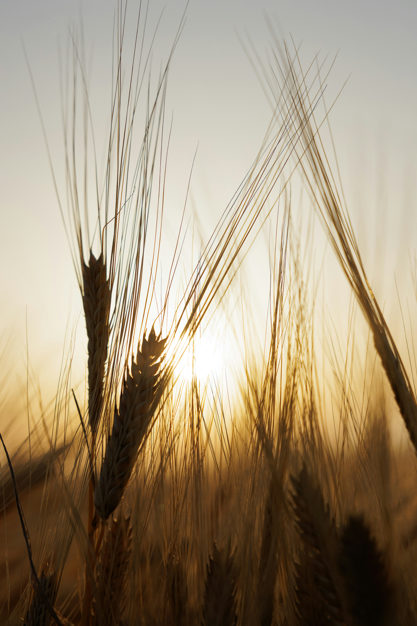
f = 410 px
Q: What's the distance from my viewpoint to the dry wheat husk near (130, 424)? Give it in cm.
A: 13
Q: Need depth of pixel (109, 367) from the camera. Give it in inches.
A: 6
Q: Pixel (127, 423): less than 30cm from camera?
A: Yes
